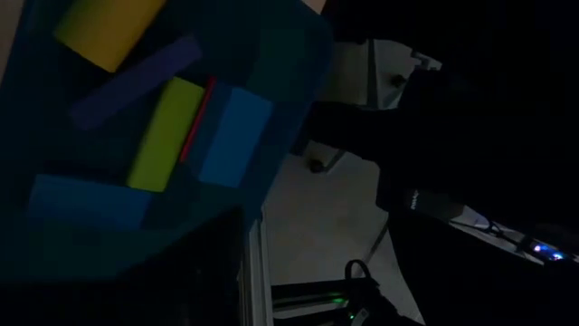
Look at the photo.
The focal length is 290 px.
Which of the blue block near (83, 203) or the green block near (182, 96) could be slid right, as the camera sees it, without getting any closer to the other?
the green block
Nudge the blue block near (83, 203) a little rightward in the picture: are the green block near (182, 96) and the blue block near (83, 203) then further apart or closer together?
closer together
